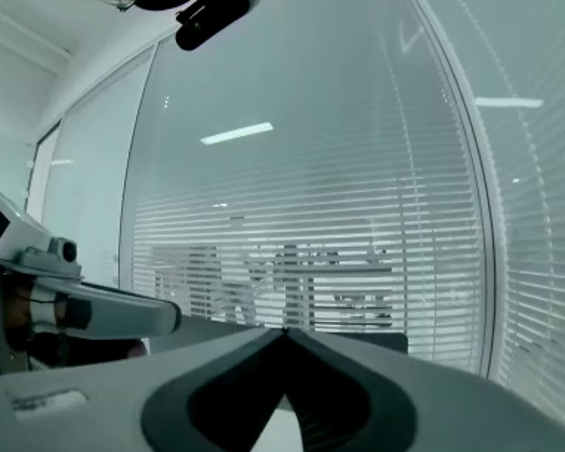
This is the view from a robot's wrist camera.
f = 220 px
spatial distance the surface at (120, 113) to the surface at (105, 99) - 31.7 centimeters.
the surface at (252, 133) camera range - 64.6 centimeters.
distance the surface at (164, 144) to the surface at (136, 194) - 23.1 centimeters.
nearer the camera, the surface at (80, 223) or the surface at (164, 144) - The surface at (164, 144).
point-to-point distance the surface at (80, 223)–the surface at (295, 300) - 119.8 centimeters.
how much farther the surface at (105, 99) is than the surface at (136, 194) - 23.9 centimeters.
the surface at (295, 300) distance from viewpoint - 55.7 centimeters.
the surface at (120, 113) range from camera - 93.2 centimeters.
